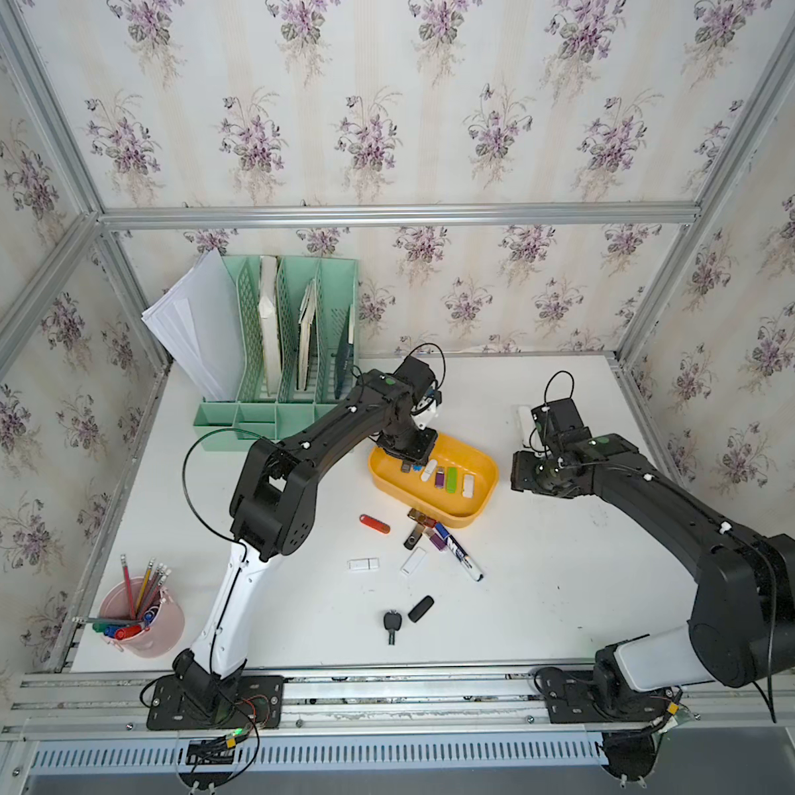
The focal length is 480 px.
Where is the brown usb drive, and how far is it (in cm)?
(418, 516), 94.5 cm
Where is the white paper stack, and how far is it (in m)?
(197, 318), 0.965 m
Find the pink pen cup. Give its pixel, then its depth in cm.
(146, 620), 71.5 cm
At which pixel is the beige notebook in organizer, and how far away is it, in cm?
(307, 307), 102.7 cm
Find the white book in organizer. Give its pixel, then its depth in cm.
(272, 360), 104.4 cm
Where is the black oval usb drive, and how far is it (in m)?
(421, 607), 0.841 m
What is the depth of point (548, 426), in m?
0.722
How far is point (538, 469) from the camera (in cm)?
78.3
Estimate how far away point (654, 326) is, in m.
1.171
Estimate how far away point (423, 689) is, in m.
0.768
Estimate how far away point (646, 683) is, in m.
0.611
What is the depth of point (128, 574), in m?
0.752
